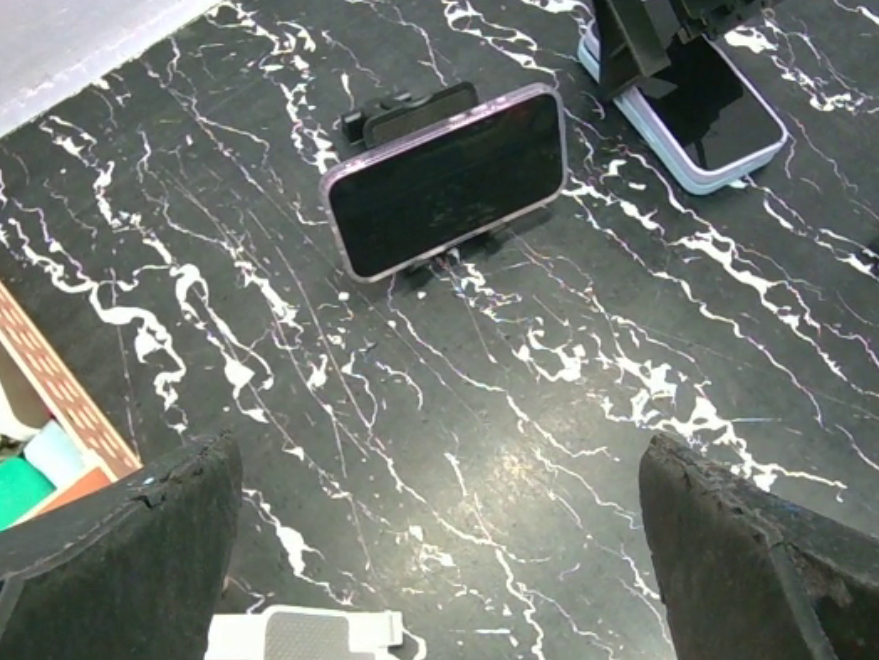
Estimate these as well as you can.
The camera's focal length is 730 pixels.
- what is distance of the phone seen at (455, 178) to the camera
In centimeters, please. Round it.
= 42
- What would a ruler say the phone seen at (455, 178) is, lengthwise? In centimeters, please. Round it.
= 15
